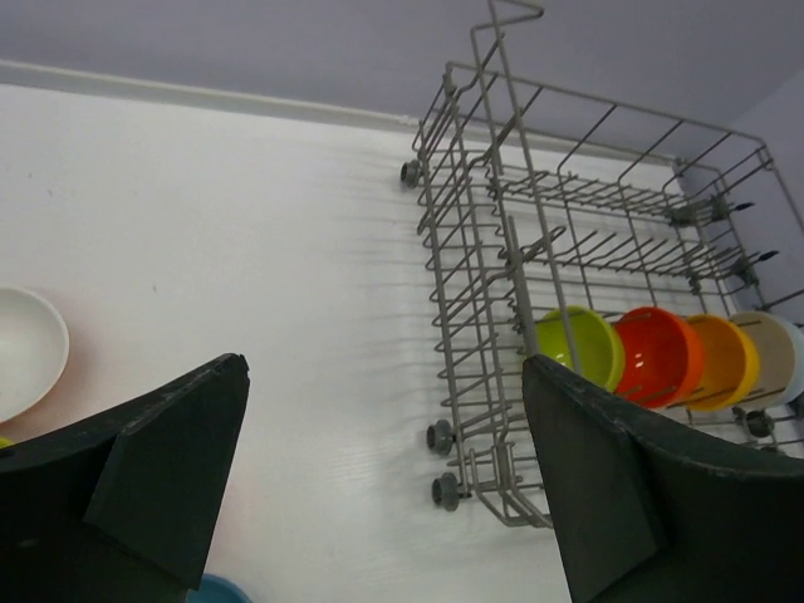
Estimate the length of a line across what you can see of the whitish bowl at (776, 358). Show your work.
True span ~ 10.7 cm
Edge pixels: (765, 313), (776, 406)
Span in pixels = sqrt((776 - 765)**2 + (406 - 313)**2) = 94 px
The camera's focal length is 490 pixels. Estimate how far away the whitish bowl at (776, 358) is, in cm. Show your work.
Depth = focal length * true span / span in pixels = 490 * 10.7 / 94 = 55.8 cm
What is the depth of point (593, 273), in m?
0.646
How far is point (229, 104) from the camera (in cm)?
59.8
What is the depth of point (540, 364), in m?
0.134
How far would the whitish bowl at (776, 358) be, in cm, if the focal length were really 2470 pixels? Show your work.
Depth = focal length * true span / span in pixels = 2470 * 10.7 / 94 = 281.2 cm
